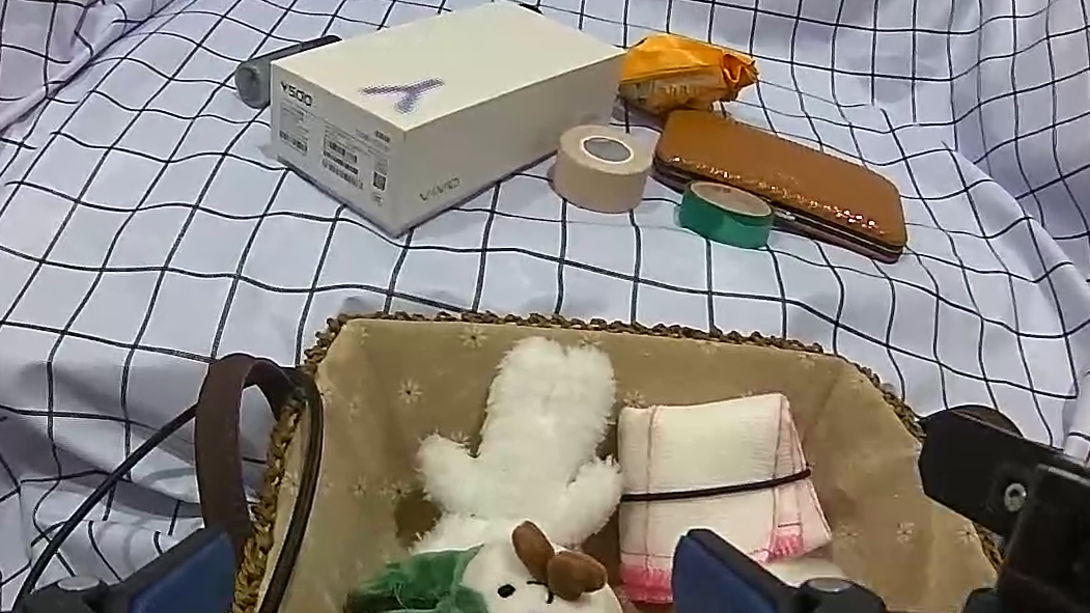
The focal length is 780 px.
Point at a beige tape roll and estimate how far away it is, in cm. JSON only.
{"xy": [604, 168], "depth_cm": 36.6}
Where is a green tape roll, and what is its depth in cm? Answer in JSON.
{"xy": [724, 215], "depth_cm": 35.1}
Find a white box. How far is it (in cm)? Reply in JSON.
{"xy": [401, 121], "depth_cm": 31.0}
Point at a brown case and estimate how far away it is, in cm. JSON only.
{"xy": [822, 196], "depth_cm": 38.5}
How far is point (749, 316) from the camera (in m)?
0.324
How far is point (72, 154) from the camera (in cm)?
36.0
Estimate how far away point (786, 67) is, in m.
0.544
